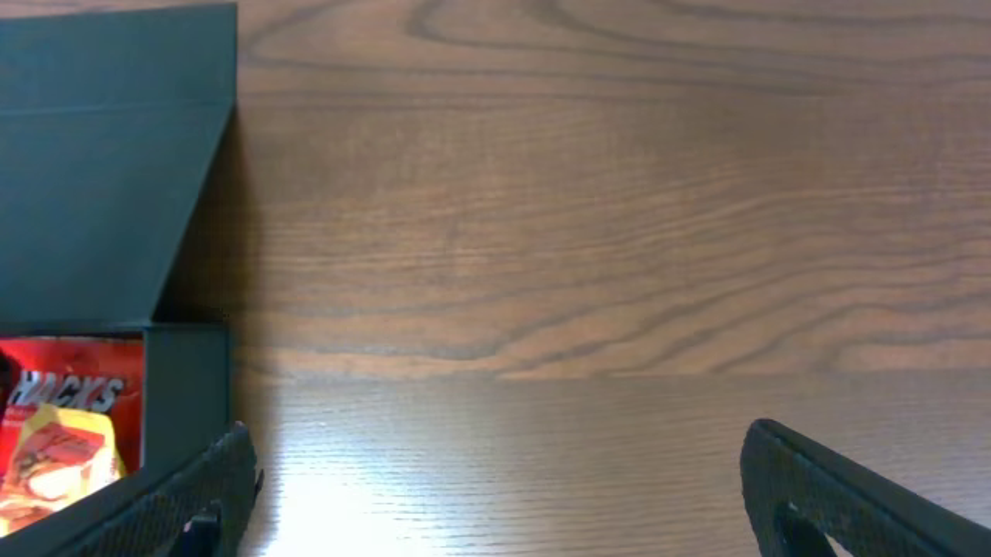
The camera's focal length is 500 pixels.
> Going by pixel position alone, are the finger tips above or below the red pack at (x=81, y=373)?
Below
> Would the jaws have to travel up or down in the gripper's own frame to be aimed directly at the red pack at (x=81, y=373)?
Down
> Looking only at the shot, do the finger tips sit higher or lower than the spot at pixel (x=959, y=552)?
Higher
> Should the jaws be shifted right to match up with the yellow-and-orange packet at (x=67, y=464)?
Nope
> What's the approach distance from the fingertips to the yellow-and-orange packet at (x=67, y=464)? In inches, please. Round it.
5 in
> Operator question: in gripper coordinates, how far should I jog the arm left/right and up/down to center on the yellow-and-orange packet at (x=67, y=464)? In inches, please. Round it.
9 in left and 5 in down
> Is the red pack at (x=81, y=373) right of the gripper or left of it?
Left
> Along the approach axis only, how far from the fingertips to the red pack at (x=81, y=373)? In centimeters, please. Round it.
18 cm
